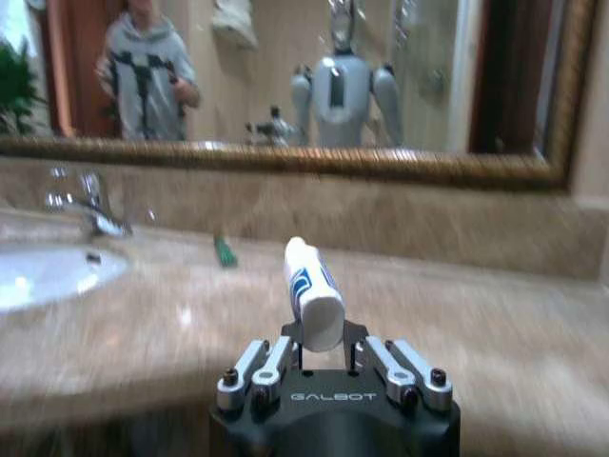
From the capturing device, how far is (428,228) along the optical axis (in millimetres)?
675

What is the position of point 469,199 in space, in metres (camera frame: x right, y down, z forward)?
(0.341, -0.056, 0.646)

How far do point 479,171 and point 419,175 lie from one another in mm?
116

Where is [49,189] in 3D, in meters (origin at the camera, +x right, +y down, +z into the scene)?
(-0.739, -0.098, 0.888)

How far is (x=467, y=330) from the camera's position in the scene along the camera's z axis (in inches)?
16.21

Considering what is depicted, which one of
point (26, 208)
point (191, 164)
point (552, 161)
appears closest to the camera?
point (552, 161)

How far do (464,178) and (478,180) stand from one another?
26 millimetres

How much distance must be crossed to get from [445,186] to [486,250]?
13.4 centimetres

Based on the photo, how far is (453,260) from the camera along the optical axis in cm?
66.9

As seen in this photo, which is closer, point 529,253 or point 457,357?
point 457,357

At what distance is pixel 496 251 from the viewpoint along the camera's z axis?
2.128 ft

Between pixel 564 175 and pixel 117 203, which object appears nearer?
pixel 564 175

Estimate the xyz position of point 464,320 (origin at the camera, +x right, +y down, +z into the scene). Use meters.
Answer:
(0.224, 0.090, 0.437)

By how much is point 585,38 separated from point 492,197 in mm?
259

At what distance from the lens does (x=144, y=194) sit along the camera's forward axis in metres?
0.82

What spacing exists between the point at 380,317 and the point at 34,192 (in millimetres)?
1031

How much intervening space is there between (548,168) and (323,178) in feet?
1.48

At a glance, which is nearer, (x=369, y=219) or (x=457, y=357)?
(x=457, y=357)

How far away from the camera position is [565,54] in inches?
22.68

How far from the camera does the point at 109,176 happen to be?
840mm

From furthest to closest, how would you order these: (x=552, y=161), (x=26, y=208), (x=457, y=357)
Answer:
(x=26, y=208) > (x=552, y=161) > (x=457, y=357)

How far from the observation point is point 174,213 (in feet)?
2.70

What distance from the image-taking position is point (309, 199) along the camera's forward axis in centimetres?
72.9
